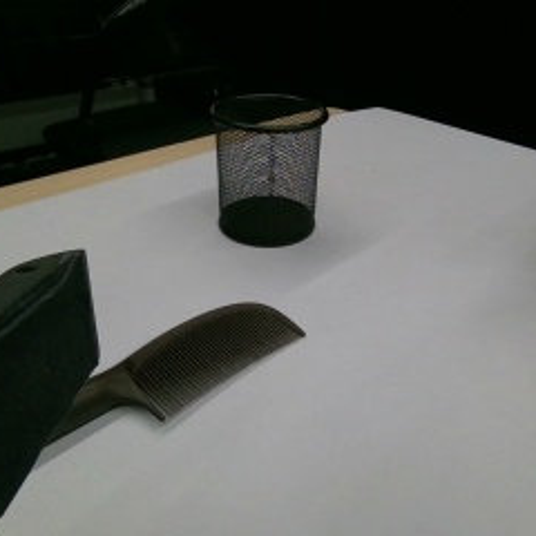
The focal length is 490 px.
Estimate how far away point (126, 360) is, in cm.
26.4
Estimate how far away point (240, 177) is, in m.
0.37
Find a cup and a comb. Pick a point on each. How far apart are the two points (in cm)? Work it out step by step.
Cup: pixel (264, 164), depth ≈ 35.4 cm
Comb: pixel (195, 356), depth ≈ 27.5 cm
Gap across the image ≈ 13.0 cm
Depth gap = 35.4 - 27.5 = 7.9 cm
Straight-line distance = √(gap across the image² + depth gap²) = √(13.0² + 7.9²) = 15.2 cm
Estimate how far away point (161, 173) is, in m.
0.51
